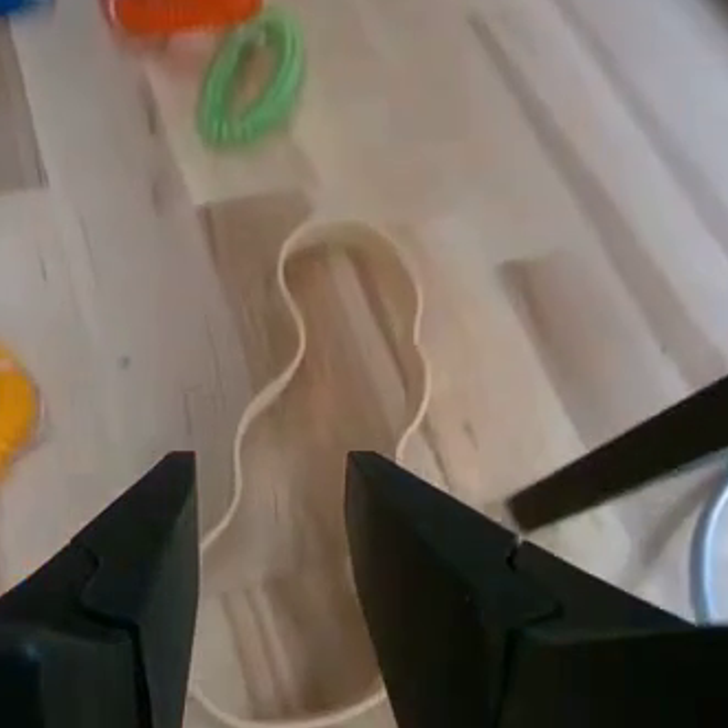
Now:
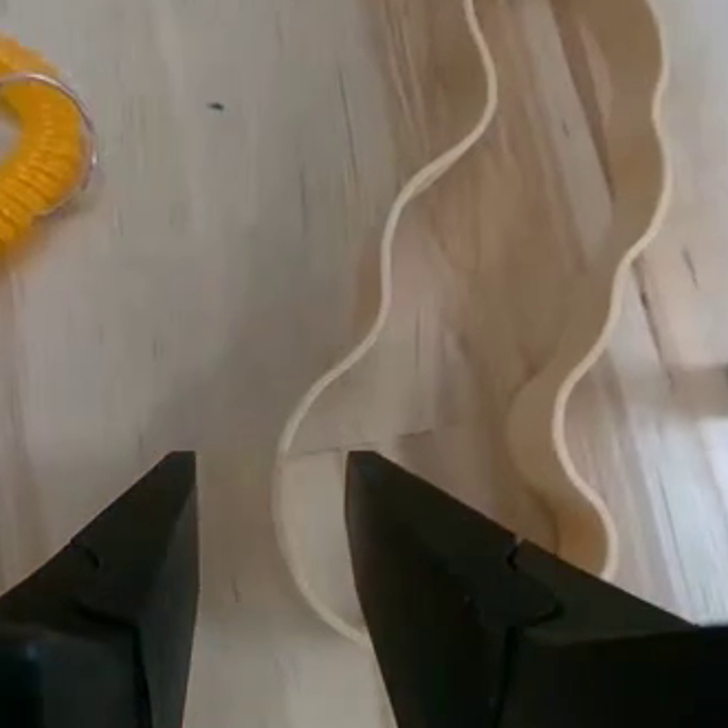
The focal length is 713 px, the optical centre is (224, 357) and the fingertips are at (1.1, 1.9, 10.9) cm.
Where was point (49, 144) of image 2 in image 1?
[11, 405]
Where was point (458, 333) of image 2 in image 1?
[304, 498]
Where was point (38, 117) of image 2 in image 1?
[3, 388]
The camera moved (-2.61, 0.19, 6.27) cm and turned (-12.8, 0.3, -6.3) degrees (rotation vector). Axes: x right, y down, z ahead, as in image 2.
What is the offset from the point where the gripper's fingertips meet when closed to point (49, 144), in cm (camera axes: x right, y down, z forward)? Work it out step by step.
In image 1: (11, 405)
Lens distortion: small
Without the rotation = (11, 405) rotated by (12.8, -0.3, 6.3) degrees = (9, 221)
Disparity in y = 221 - 144 = 77 px
Pixels from centre = 221 - 357 = -136 px
Depth = (focal length × move down - pixels from centre × move ahead) / disparity = (713 × 0.19 - (-136) × 6.27) / 77 = (135.47 - (-852.72)) / 77 = 988.19 / 77 = 12.8 cm
Right of the camera = (x - centre x) × depth / focal length = (49 - 224) × 12.8 / 713 = -3.1 cm
Down from the camera = (y - centre y) × depth / focal length = (144 - 357) × 12.8 / 713 = -3.8 cm
From the fingertips = (right, down, depth) - fingertips = (-3.1, -3.8, 12.8) - (1.1, 1.9, 10.9) = (-4.2, -5.7, 1.9) cm
If I closed now, would that point be between the fingertips? no
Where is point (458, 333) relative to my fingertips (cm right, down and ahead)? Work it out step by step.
In image 1: (304, 498)
Lens distortion: small
Without the rotation = (304, 498) rotated by (12.8, -0.3, 6.3) degrees = (292, 345)
Disparity in x = 292 - 458 = -166 px
Pixels from centre = 292 - 224 = 68 px
Depth = (focal length × move right - pixels from centre × move ahead) / disparity = (713 × (-2.61) - 68 × 6.27) / (-166) = (-1860.93 - 426.36) / (-166) = -2287.29 / (-166) = 13.8 cm
Right of the camera = (x - centre x) × depth / focal length = (458 - 224) × 13.8 / 713 = 4.5 cm
Down from the camera = (y - centre y) × depth / focal length = (333 - 357) × 13.8 / 713 = -0.5 cm
From the fingertips = (right, down, depth) - fingertips = (4.5, -0.5, 13.8) - (1.1, 1.9, 10.9) = (3.4, -2.4, 2.9) cm
If I closed now, would that point be between the fingertips? no
